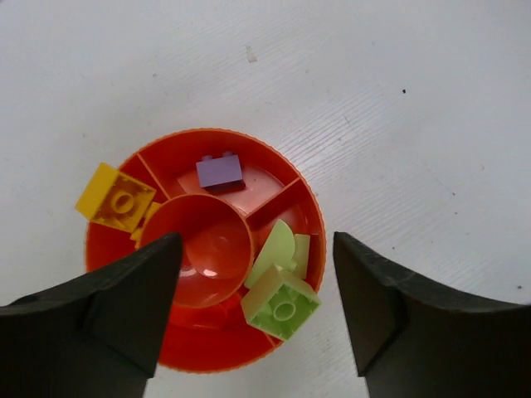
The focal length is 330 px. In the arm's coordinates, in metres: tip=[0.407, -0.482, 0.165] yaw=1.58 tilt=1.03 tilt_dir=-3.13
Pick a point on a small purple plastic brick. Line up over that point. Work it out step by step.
Small purple plastic brick: at (220, 173)
Where the gripper would land: (257, 240)
Offset right in the picture ~ -0.029 m
Offset up in the picture ~ 0.049 m
Picture right, in the arm's axes = (cos(yaw), sin(yaw)) = (cos(1.58), sin(1.58)) = (-0.009, 1.000)
Picture up, in the arm's axes = (-sin(yaw), cos(yaw)) = (-1.000, -0.009)
Move = offset right * picture right + offset up * picture up = -0.029 * (-0.009, 1.000) + 0.049 * (-1.000, -0.009) = (-0.049, -0.029) m
Target = tip + move = (0.407, -0.482) + (-0.049, -0.029) = (0.358, -0.511) m
Length of the move = sqrt((-0.049)**2 + (-0.029)**2) = 0.057 m
Lined up before moving (within 0.02 m)? 0.057 >= 0.02, so no
